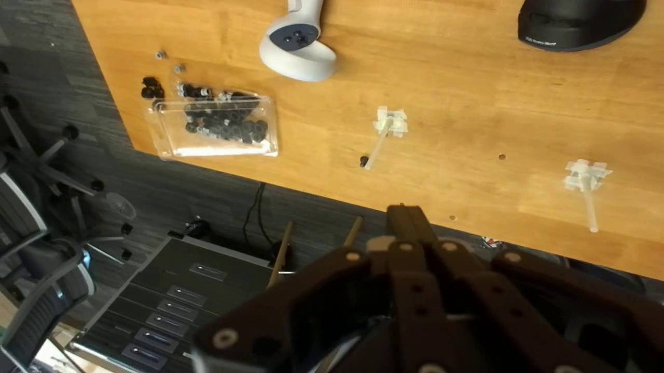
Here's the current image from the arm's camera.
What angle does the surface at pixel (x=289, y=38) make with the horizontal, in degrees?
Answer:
53°
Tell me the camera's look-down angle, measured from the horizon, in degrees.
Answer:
45°
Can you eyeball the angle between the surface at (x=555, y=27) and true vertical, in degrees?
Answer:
76°
